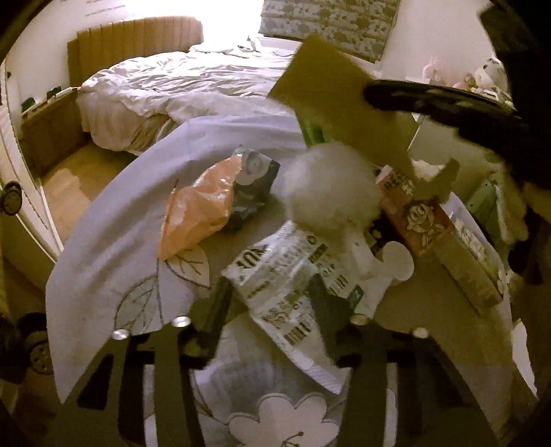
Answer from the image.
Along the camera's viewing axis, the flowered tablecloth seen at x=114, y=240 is 13.6 centimeters out.
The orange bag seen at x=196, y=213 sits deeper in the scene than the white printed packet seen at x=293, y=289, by 3.2 centimeters.
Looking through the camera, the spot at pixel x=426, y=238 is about 15.3 centimeters away.
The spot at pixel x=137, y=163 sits 19.7 centimeters from the camera.
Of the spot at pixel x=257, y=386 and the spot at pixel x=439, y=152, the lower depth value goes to the spot at pixel x=257, y=386.
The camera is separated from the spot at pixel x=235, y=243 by 16.2 centimeters.
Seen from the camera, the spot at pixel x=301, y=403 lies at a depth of 9.1 centimeters.
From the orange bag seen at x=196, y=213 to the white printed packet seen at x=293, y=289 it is 8.1 centimeters.
